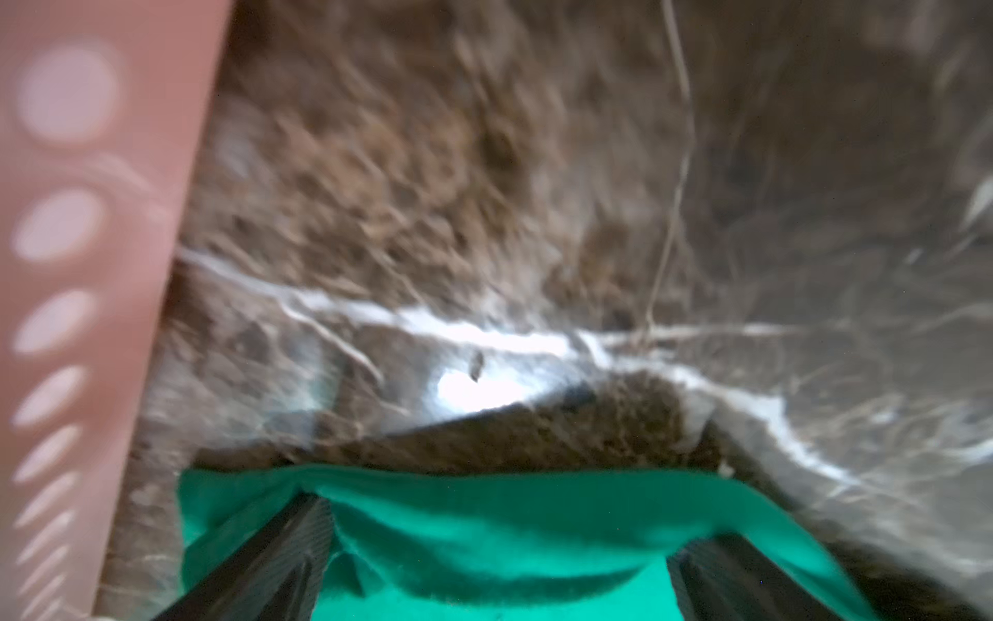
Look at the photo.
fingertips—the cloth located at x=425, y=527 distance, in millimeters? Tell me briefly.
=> From the end effector fingertips to the cloth located at x=425, y=527 it is 18 mm.
